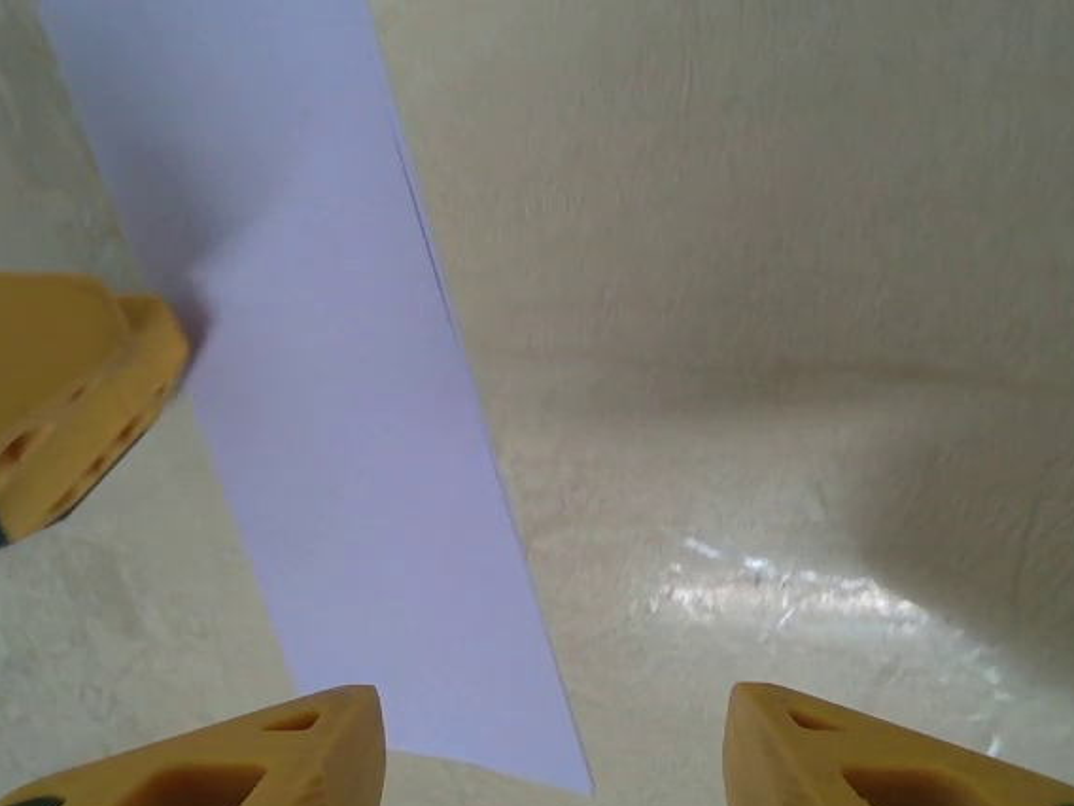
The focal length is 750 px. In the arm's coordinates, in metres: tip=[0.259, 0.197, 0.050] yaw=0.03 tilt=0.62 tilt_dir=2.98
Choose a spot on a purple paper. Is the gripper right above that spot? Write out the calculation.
Purple paper: pixel (242, 131)
Spot straight below the gripper: (693, 586)
Offset right in the image: about -0.105 m
Offset up in the image: about 0.073 m
Image right, in the arm's axes = (cos(yaw), sin(yaw)) = (cos(0.03), sin(0.03)) = (1.000, 0.030)
Image up, in the arm's axes = (-sin(yaw), cos(yaw)) = (-0.030, 1.000)
Move = offset right * image right + offset up * image up = -0.105 * (1.000, 0.030) + 0.073 * (-0.030, 1.000) = (-0.107, 0.070) m
Target = tip + move = (0.259, 0.197) + (-0.107, 0.070) = (0.152, 0.267) m
Distance to move = sqrt((-0.107)^2 + 0.070^2) = 0.128 m
Lined up (within 0.02 m)? 0.128 >= 0.02, so no
